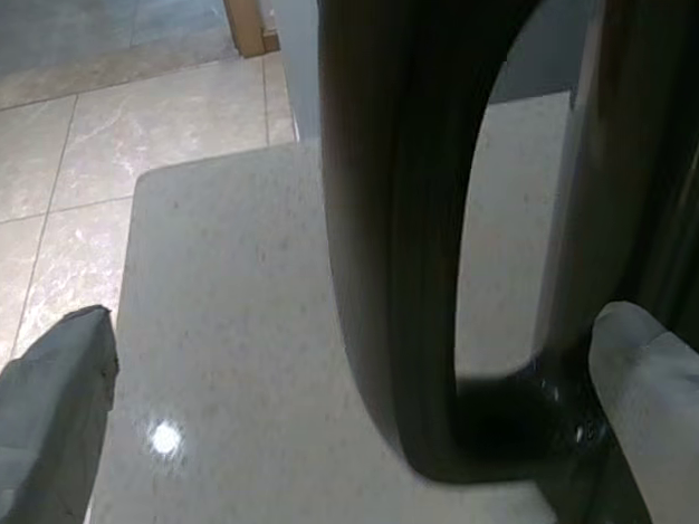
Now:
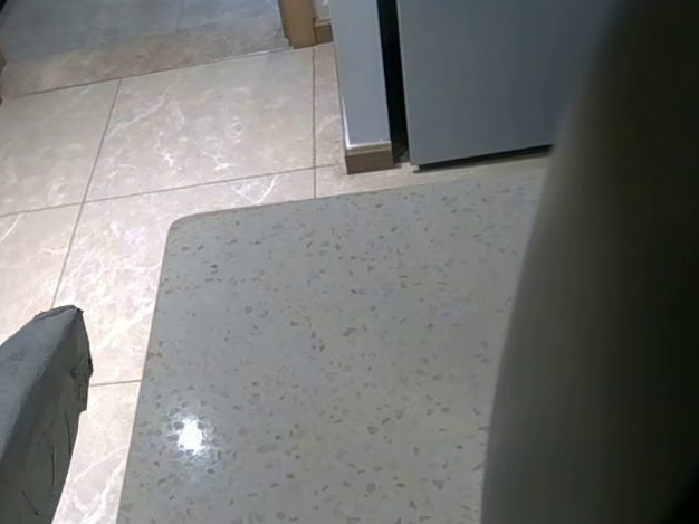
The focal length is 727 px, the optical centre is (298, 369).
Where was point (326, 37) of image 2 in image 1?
[274, 46]
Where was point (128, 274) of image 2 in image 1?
[96, 277]
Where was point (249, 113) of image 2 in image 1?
[204, 121]
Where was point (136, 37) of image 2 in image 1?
[91, 54]
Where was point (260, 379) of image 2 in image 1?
[217, 284]
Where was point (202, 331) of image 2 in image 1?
[168, 254]
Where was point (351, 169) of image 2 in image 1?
hidden
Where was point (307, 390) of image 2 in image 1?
[254, 289]
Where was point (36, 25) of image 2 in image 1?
out of view
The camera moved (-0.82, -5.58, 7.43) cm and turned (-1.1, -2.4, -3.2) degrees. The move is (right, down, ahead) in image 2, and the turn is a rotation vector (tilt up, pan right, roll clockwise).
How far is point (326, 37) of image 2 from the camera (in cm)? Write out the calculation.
Match in image 1: (274, 46)
Lens distortion: small
With the camera's turn undone = (274, 46) rotated by (1.1, 2.4, 3.2) degrees = (323, 29)
Shift in y = 29 − 37 = -8 px, too small to triangulate
Depth ≈ 205.5 cm
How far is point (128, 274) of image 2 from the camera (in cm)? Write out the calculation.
Match in image 1: (96, 277)
Lens distortion: small
With the camera's turn undone = (96, 277) rotated by (1.1, 2.4, 3.2) degrees = (134, 254)
Shift in y = 254 − 274 = -20 px
Pixels from centre = 254 − 369 = -115 px
Depth = (focal length × move down − pixels from centre × move ahead) / shift = (727 × (-5.58) − (-115) × 7.43) / (-20) = (-4056.66 − (-854.45)) / (-20) = -3202.21 / (-20) = 160.1 cm
